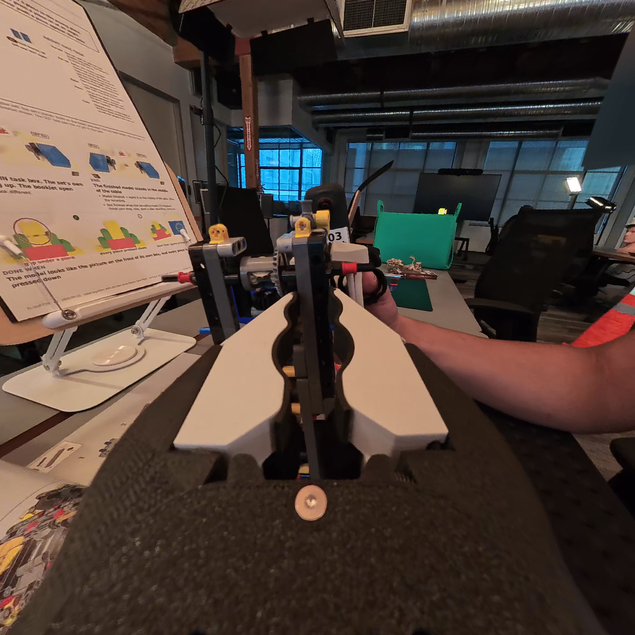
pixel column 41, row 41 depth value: 13.7 in
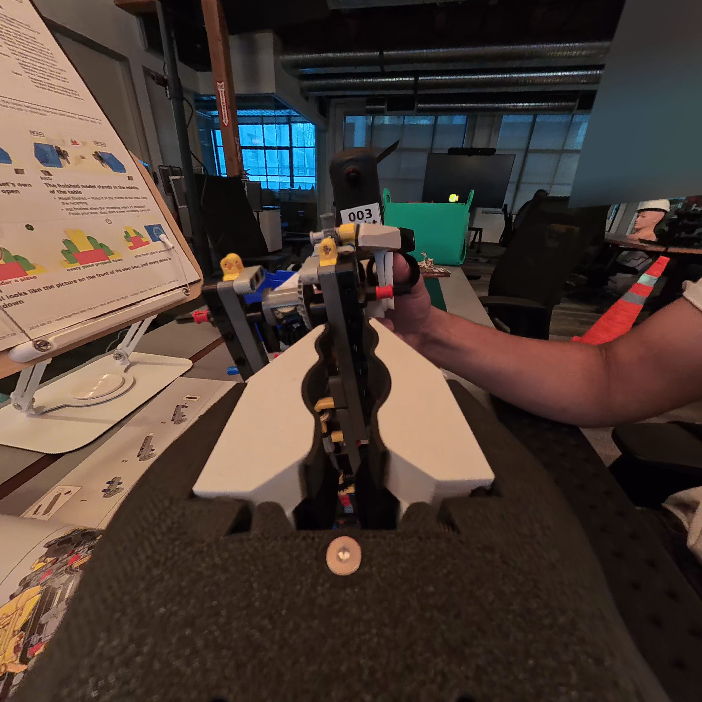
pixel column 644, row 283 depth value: 70.9 in
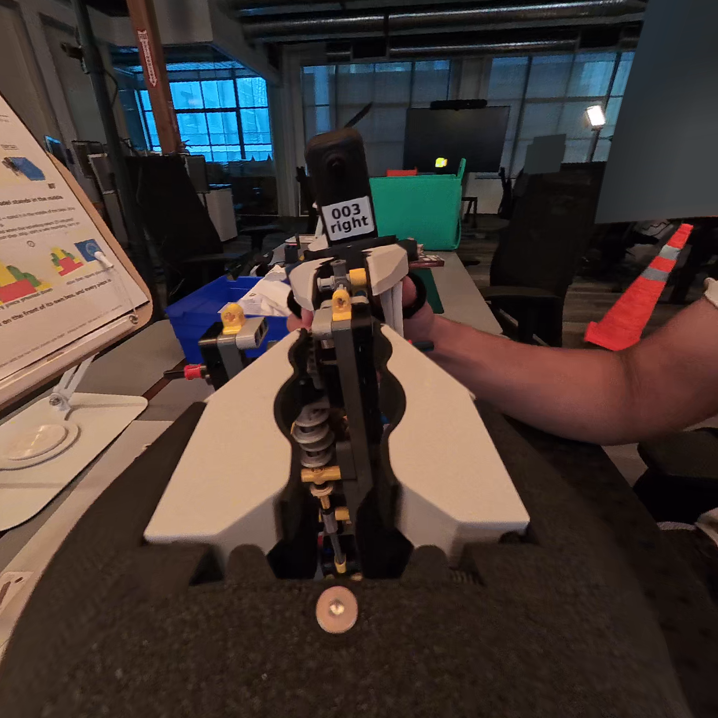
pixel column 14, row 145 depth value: 14.8 in
